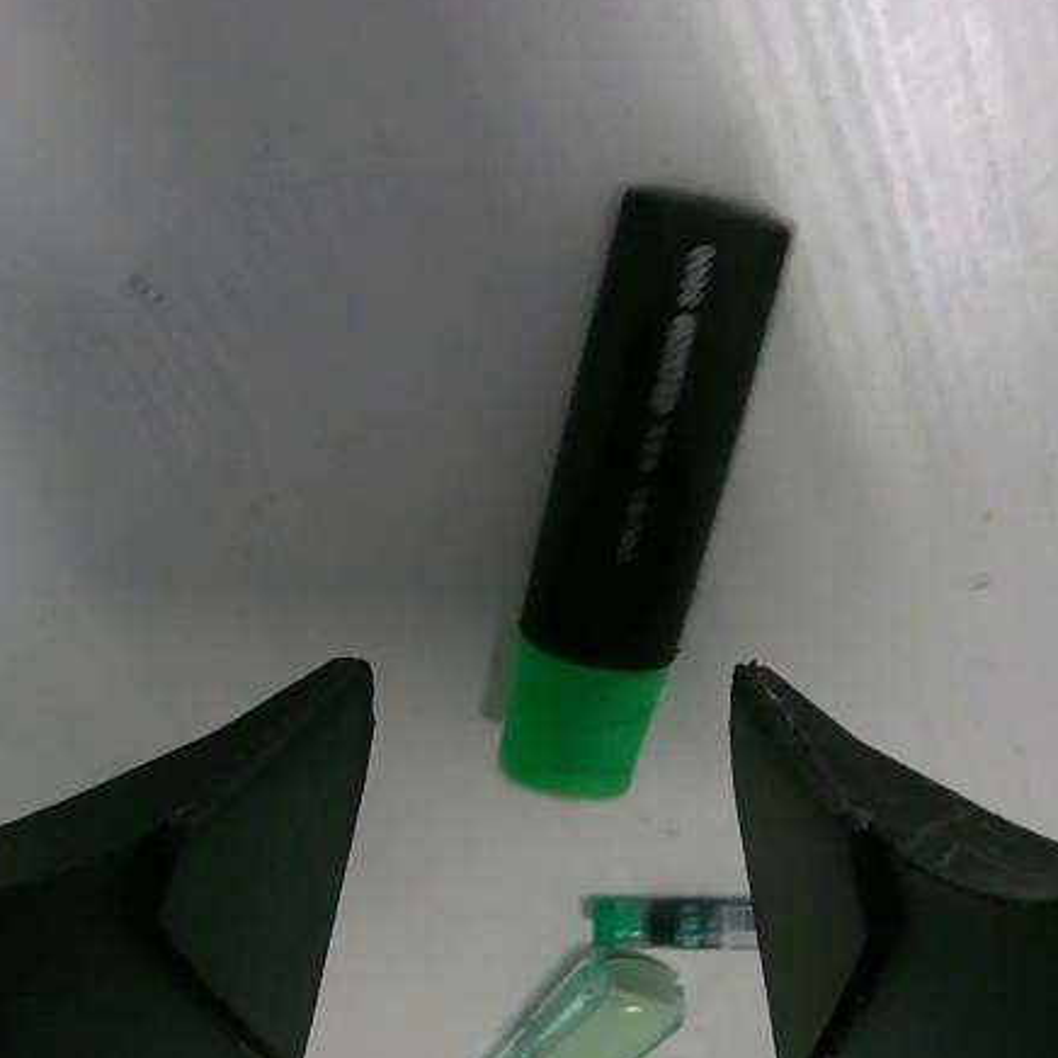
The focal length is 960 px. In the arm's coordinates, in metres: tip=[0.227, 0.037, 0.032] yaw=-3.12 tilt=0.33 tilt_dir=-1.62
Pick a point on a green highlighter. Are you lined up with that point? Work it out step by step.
Green highlighter: pixel (692, 268)
Where the gripper would land: (547, 644)
Gap right in the image: about 0.021 m
Gap up in the image: about 0.061 m
Image right, in the arm's axes = (cos(yaw), sin(yaw)) = (cos(-3.12), sin(-3.12)) = (-1.000, -0.022)
Image up, in the arm's axes = (-sin(yaw), cos(yaw)) = (0.022, -1.000)
Move = gap right * image right + gap up * image up = 0.021 * (-1.000, -0.022) + 0.061 * (0.022, -1.000) = (-0.020, -0.061) m
Goal = tip + move = (0.227, 0.037) + (-0.020, -0.061) = (0.207, -0.024) m
Distance to move = sqrt((-0.020)^2 + (-0.061)^2) = 0.064 m
Lined up (within 0.02 m)? 0.064 >= 0.02, so no
